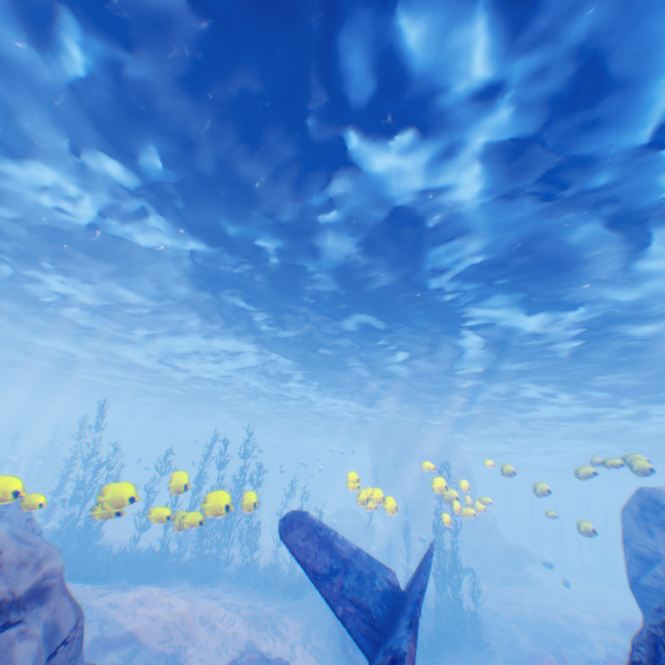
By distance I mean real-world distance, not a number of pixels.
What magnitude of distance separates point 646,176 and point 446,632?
2109 centimetres

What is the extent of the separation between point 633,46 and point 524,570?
124ft

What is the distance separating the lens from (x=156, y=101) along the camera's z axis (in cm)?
793

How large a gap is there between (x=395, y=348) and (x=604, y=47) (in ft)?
46.9

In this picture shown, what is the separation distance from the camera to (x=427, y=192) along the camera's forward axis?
9.28 meters

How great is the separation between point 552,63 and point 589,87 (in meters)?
0.99

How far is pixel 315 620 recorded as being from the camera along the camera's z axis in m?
15.2

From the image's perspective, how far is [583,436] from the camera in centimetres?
3152

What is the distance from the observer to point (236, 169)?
370 inches

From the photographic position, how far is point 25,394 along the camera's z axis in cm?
5097

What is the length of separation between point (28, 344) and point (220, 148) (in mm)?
29137

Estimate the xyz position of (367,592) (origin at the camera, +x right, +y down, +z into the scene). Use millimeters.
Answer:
(597, 4464, 5703)

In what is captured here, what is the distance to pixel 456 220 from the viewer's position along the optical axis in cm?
1005

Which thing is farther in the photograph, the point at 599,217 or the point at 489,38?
the point at 599,217

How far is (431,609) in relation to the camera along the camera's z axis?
775 inches

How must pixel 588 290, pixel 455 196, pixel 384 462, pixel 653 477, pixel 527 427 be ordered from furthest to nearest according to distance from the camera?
pixel 653 477 > pixel 384 462 > pixel 527 427 > pixel 588 290 > pixel 455 196

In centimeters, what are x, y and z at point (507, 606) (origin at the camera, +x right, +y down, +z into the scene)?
(1113, 1741, 2114)

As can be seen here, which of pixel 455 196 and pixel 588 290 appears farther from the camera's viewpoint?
pixel 588 290

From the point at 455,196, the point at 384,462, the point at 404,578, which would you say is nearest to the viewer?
the point at 455,196

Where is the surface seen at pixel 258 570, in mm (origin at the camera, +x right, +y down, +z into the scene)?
(-4402, 14131, 19703)

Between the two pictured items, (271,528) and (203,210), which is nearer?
(203,210)

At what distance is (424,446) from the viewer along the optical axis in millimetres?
35750

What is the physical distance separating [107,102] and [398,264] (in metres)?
9.44
